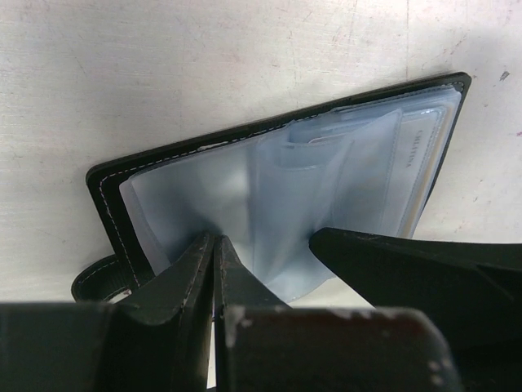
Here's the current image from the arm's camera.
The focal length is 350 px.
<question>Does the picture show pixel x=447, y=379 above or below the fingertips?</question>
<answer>below</answer>
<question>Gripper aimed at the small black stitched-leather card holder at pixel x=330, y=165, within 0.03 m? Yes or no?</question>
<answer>no</answer>
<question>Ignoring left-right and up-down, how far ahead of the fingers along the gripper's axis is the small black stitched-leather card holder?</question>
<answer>0.023 m</answer>
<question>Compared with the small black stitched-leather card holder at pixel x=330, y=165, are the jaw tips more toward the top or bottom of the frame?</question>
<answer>bottom</answer>
